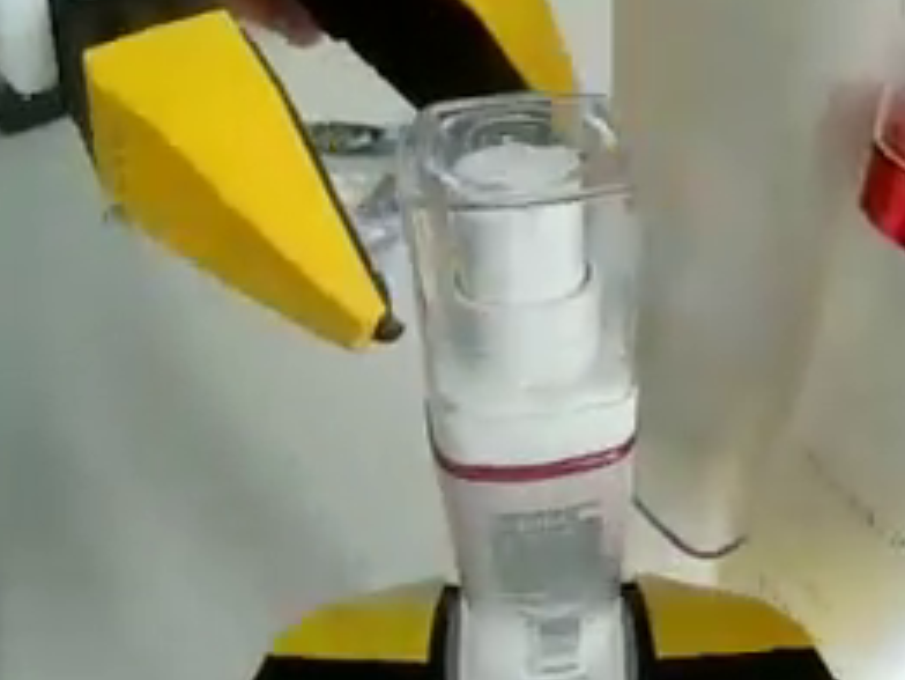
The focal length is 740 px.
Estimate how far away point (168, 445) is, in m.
0.200
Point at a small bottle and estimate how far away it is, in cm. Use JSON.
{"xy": [507, 178], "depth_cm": 7.9}
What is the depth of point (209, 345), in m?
0.240
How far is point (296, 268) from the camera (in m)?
0.082
